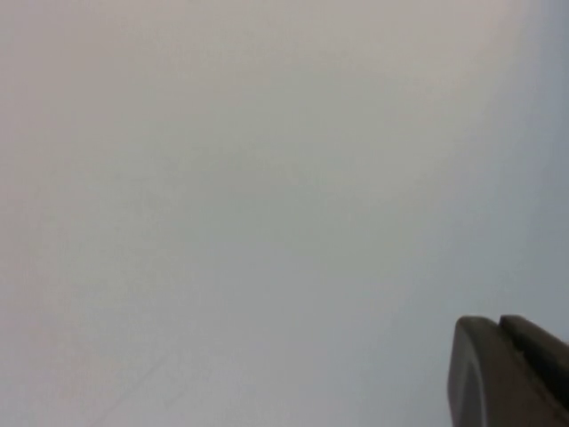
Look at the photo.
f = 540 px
The spot at pixel (55,287) sits 558 mm from the camera.
Seen from the camera, the spot at pixel (352,339) lies at a depth of 567 mm.
Looking through the camera, the spot at pixel (244,363) is about 573 mm away.
The distance between the camera and the spot at pixel (348,23) comes out to 483 mm.
Relative to the camera, the spot at pixel (168,103) sits at a depth of 506 mm.
